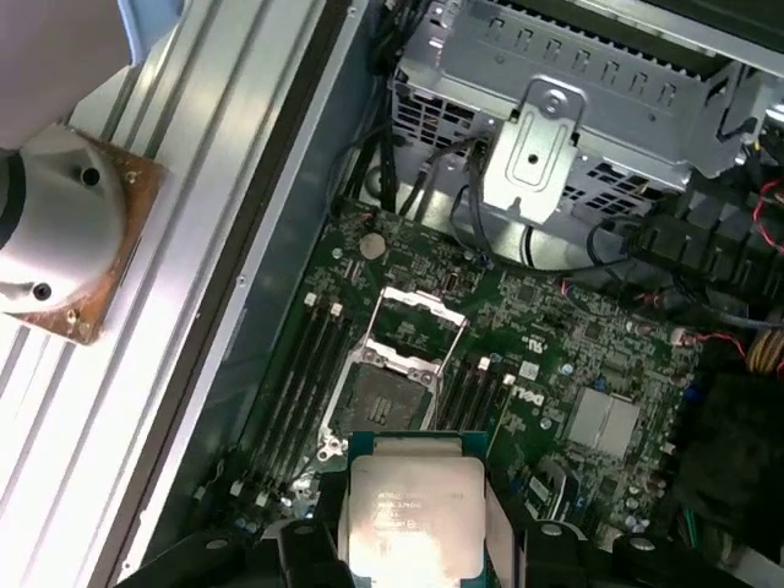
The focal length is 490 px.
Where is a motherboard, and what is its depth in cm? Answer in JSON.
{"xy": [409, 336], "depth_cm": 37.0}
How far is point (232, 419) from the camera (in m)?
0.34
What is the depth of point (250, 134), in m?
0.40
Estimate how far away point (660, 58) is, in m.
0.29
